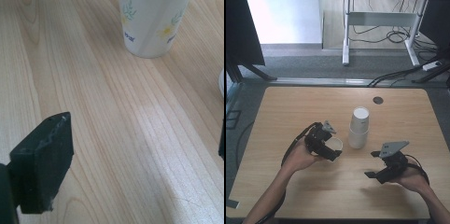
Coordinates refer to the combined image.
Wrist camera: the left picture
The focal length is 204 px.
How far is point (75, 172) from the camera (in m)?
0.156
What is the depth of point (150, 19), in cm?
17.0
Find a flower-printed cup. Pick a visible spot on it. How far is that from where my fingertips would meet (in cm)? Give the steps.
Where the fingertips would meet: pixel (144, 123), depth ≈ 11.2 cm
Flower-printed cup: pixel (153, 25), depth ≈ 17.5 cm
Ahead = object depth - fingertip depth = 17.5 - 11.2 = 6.3 cm
Right of the fingertips ≈ 1.3 cm
Down from the fingertips ≈ -8.1 cm
Straight-line distance = √(ahead² + right² + down²) = √(6.3² + 1.3² + (-8.1)²) = 10.3 cm
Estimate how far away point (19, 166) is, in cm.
6.5
